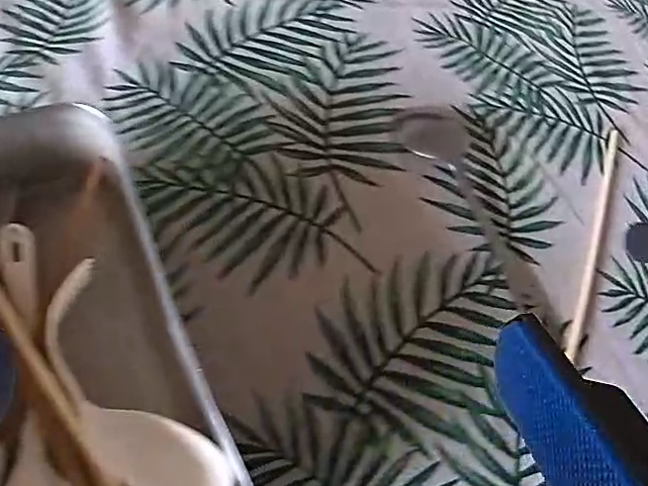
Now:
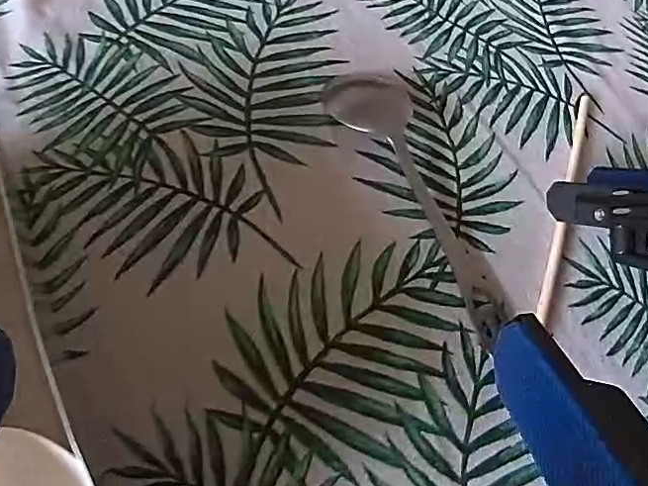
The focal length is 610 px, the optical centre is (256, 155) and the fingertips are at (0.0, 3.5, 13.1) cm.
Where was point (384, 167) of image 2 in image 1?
[446, 190]
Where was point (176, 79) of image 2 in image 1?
[261, 107]
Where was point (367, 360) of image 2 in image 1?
[436, 353]
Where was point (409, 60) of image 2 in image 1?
[463, 96]
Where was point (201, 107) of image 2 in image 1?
[285, 133]
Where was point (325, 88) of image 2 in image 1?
[393, 119]
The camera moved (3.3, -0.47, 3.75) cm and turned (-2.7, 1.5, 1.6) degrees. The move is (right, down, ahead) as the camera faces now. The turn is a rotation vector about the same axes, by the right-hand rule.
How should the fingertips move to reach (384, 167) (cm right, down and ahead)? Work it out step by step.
In image 1: (446, 190)
Lens distortion: too large to triangulate
Depth ≈ 27.7 cm
Right of the camera = (x - centre x) · depth / focal length = (384 - 256) · 27.7 / 610 = 5.8 cm
Down from the camera = (y - centre y) · depth / focal length = (167 - 155) · 27.7 / 610 = 0.5 cm
Offset = (right, down, depth) - fingertips = (5.8, 0.5, 27.7) - (0.0, 3.5, 13.1) = (5.8, -3.0, 14.6) cm
Would the fingertips close on that exact spot? no
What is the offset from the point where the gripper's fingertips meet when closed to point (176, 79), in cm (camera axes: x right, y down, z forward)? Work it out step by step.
In image 1: (261, 107)
Lens distortion: small
Corrected for the turn = (261, 107) rotated by (2.7, -1.5, -1.6) degrees = (243, 78)
Shift in x = 243 - 176 = 67 px
Pixels from centre = 243 - 256 = -13 px
Depth = (focal length · move right - pixels from centre · move ahead) / shift = (610 · 3.3 - (-13) · 3.75) / 67 = (2013 - (-48.75)) / 67 = 2061.75 / 67 = 30.8 cm
Right of the camera = (x - centre x) · depth / focal length = (176 - 256) · 30.8 / 610 = -4.0 cm
Down from the camera = (y - centre y) · depth / focal length = (79 - 155) · 30.8 / 610 = -3.8 cm
Offset = (right, down, depth) - fingertips = (-4.0, -3.8, 30.8) - (0.0, 3.5, 13.1) = (-4.0, -7.3, 17.7) cm
Would the fingertips close on that exact spot? no
